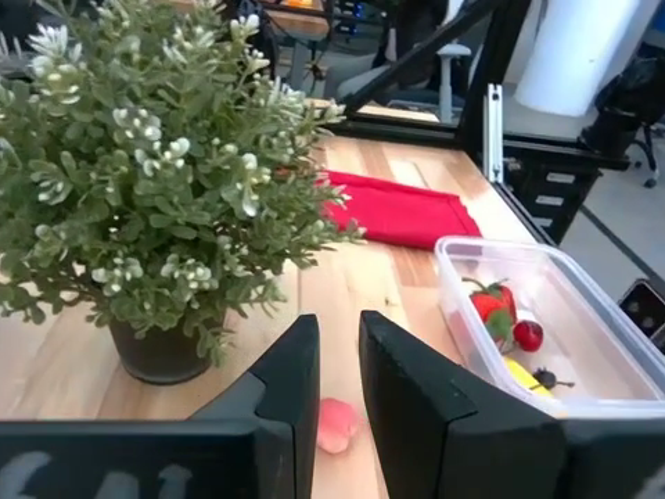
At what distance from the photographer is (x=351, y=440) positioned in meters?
0.271

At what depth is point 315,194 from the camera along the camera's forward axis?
0.215m

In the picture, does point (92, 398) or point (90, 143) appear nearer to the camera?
point (90, 143)

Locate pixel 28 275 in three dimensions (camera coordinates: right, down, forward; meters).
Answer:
(-0.118, 0.010, 0.164)

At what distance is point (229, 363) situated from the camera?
29.8cm

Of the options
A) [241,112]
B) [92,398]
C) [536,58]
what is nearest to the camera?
[241,112]

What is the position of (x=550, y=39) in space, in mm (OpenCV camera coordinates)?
(1930, -1868, 4153)

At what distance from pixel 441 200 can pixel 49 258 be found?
0.462 meters

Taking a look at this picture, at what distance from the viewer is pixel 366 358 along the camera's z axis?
9.7 cm

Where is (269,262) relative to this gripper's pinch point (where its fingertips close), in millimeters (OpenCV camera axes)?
(-30, -14, 92)

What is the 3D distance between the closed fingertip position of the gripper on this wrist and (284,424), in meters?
0.055

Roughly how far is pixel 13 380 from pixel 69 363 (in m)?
0.032

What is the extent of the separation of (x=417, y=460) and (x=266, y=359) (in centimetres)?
2.9

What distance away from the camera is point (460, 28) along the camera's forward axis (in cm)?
66.7

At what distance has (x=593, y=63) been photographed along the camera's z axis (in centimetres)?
410.1

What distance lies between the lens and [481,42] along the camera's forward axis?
0.705 metres

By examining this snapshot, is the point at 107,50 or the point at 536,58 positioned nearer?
the point at 107,50

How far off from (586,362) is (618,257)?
2.590 meters

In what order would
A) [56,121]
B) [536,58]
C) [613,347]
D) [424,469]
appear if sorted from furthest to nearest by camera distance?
1. [536,58]
2. [613,347]
3. [56,121]
4. [424,469]

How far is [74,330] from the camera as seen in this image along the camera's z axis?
0.968ft

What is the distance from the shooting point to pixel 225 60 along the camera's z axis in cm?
17.8

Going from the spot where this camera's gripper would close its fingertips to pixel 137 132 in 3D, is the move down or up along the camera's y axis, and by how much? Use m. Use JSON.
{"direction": "up", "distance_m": 0.061}

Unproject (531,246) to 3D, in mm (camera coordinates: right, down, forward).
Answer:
(174, -3, 411)

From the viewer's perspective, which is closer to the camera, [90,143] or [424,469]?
[424,469]

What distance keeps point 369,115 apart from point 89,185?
2.147 feet

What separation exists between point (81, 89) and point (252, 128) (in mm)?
64

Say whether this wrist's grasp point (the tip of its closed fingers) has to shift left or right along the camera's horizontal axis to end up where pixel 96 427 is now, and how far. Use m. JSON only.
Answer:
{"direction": "left", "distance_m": 0.020}
